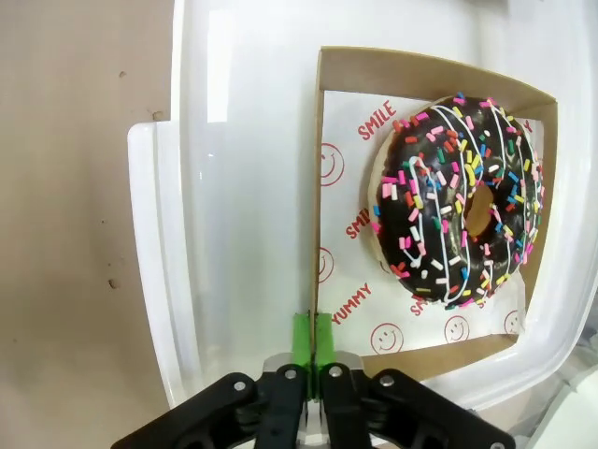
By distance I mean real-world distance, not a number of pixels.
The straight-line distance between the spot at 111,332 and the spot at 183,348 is 51 millimetres.
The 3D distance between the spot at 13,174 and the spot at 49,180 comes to 24 millimetres.
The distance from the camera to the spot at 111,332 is 149 millimetres.
